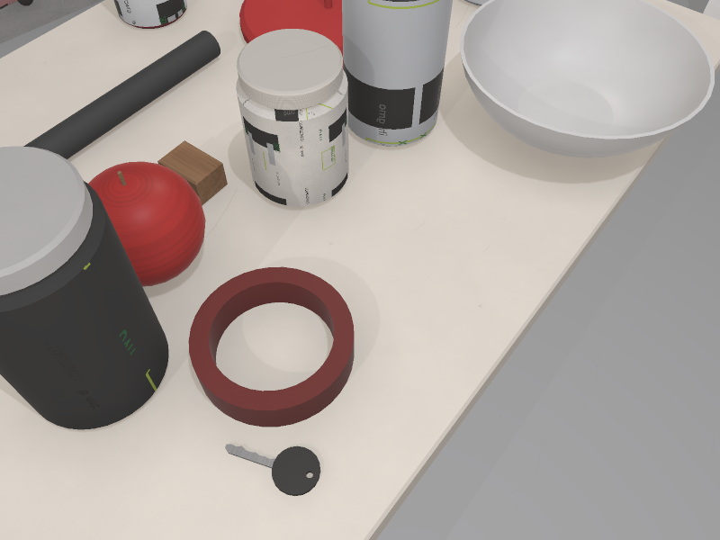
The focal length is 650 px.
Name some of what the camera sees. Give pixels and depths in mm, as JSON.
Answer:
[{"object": "jar", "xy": [294, 115], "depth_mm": 412}, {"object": "key", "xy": [286, 468], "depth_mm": 368}, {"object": "bowl", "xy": [585, 73], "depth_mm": 570}]

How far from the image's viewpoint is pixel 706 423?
3.698 feet

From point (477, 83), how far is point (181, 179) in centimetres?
22.4

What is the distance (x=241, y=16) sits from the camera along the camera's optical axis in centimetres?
60.2

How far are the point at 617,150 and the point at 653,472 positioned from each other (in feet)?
2.638

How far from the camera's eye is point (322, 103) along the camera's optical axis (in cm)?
41.7

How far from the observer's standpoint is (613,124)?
535mm

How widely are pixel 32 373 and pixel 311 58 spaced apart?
0.249 meters

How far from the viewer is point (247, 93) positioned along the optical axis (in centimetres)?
41.4

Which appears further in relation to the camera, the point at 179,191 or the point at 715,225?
the point at 715,225

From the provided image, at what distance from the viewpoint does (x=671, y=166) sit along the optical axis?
1.490 metres

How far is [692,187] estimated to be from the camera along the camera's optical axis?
1.451m

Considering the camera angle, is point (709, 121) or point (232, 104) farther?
point (709, 121)

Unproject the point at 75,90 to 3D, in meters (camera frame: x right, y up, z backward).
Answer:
(-0.247, 0.156, -0.563)

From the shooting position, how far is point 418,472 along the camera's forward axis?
37.3 cm

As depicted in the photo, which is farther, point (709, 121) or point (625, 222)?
point (709, 121)

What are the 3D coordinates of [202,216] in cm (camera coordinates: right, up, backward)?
(-10.3, 3.5, -42.4)

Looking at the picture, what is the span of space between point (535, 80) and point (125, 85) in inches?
13.63
